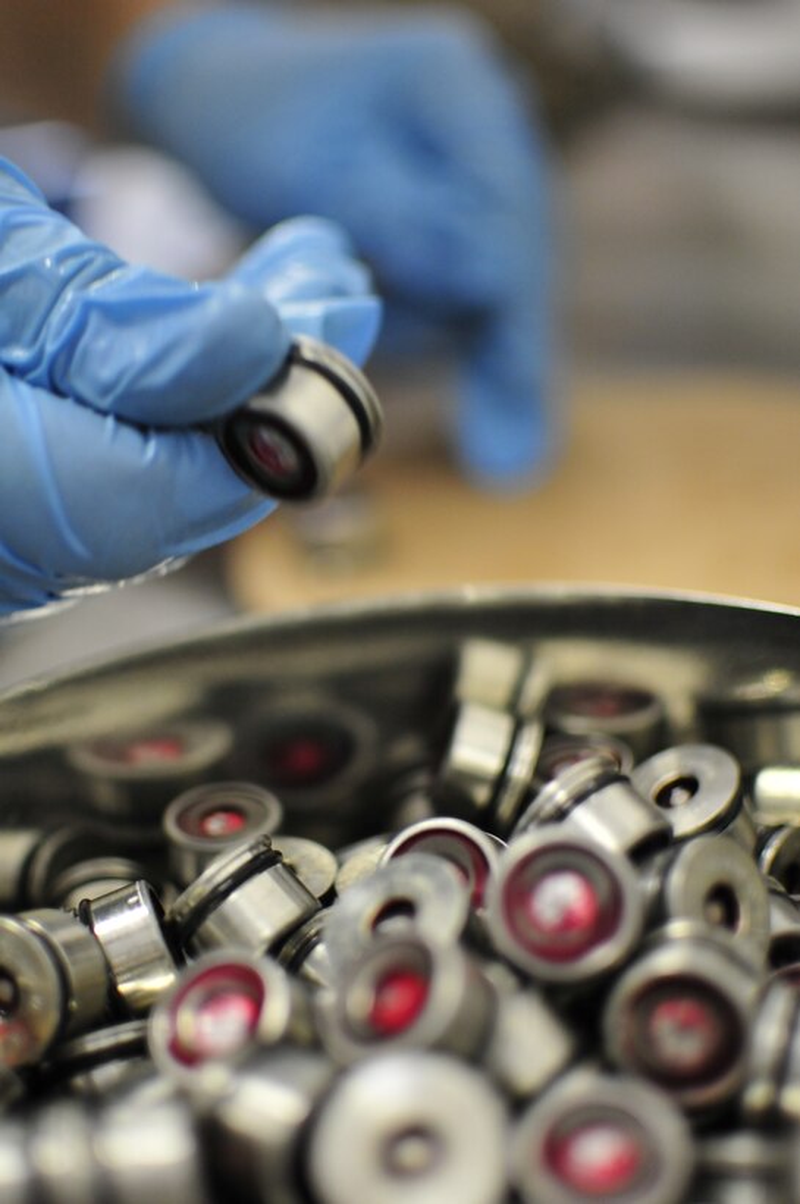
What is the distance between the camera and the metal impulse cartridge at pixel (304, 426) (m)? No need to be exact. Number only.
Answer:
0.28
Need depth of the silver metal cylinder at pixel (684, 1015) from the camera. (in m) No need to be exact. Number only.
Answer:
0.25
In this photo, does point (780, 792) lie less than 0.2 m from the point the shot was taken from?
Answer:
no
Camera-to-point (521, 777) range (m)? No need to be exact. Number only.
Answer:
0.28
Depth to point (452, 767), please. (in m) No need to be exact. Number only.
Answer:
0.28
